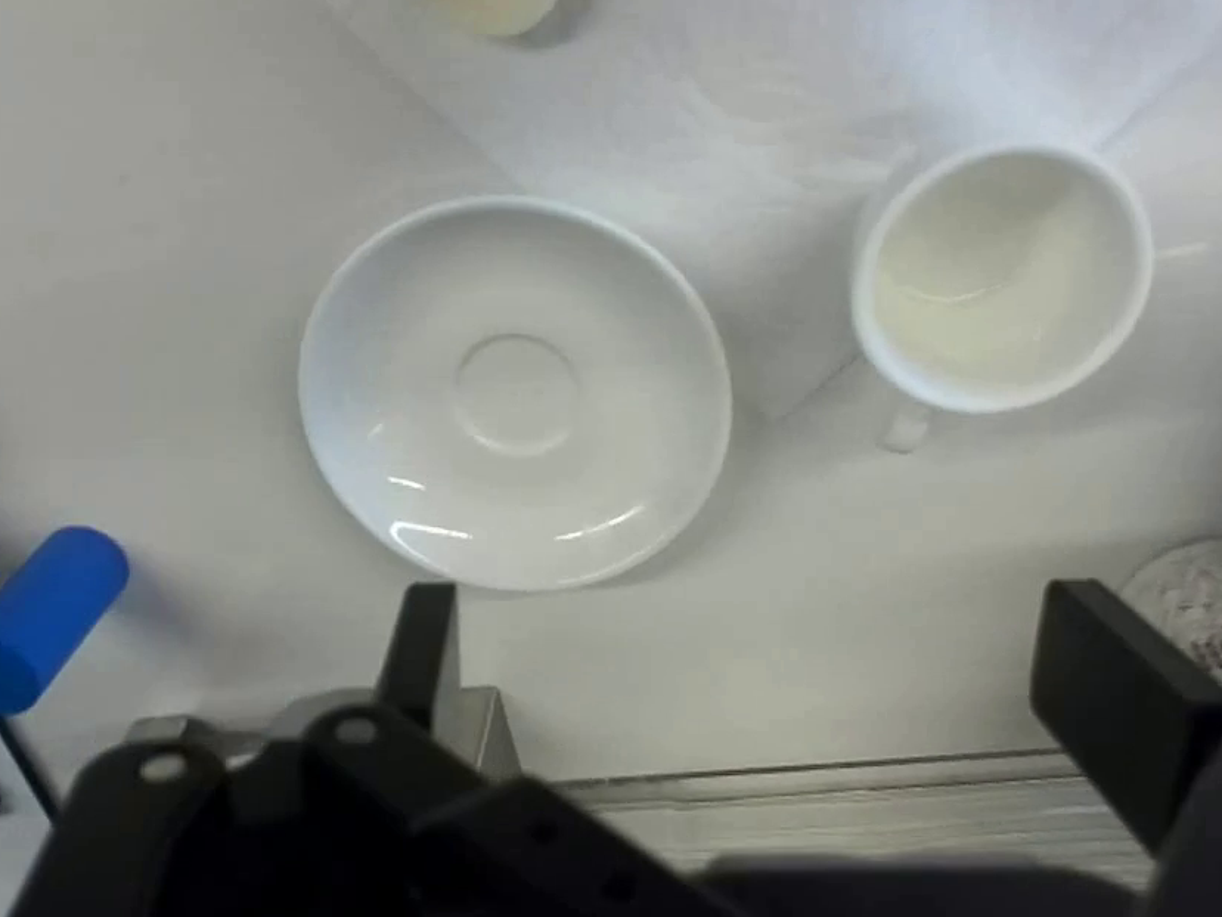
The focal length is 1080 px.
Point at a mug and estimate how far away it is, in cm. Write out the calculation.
Position in the image: (1004, 281)
Endpoints: (975, 157), (1027, 405)
Size in the image = sqrt((1027 - 975)^2 + (405 - 157)^2) = 253 px
True size: about 6.9 cm
Distance from the camera = focal length * true size / size in the image = 1080 * 6.9 / 253 = 29.5 cm
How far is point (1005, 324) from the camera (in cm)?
29.7
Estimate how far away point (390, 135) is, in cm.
28.5
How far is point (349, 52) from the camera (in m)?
0.275
